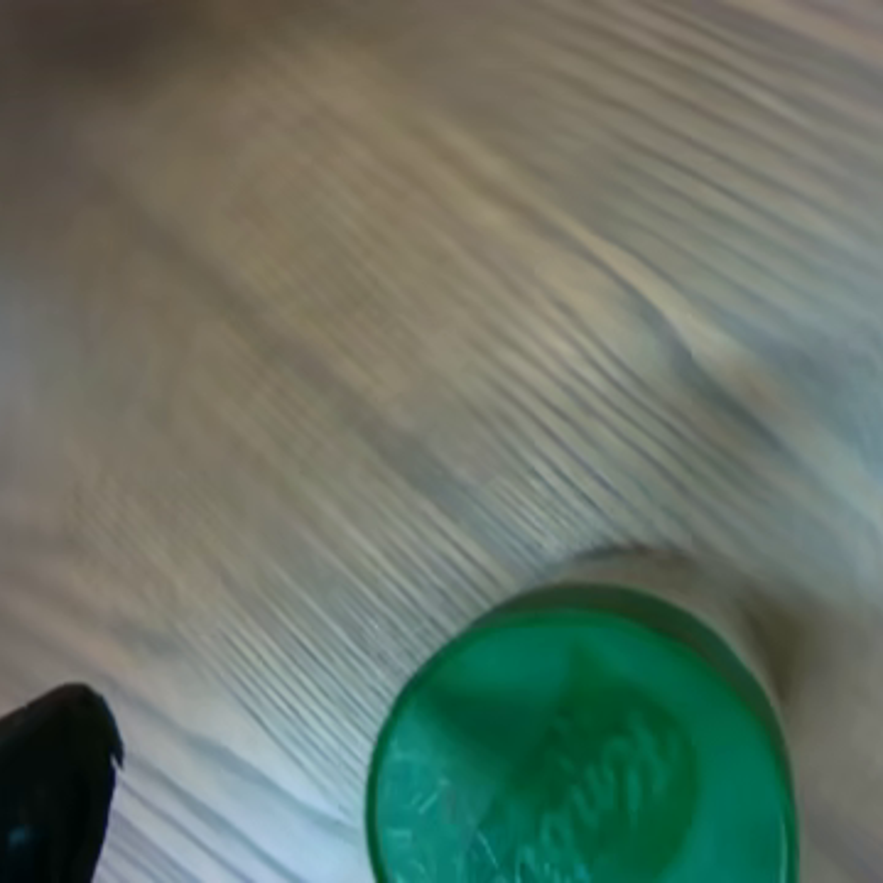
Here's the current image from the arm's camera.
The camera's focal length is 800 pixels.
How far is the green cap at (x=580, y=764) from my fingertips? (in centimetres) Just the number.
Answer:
2.3
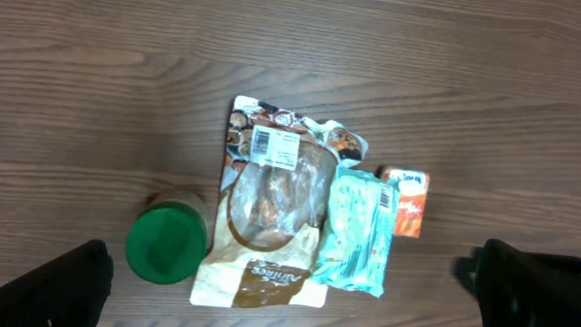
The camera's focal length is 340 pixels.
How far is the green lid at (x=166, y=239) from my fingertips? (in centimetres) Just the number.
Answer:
20.9
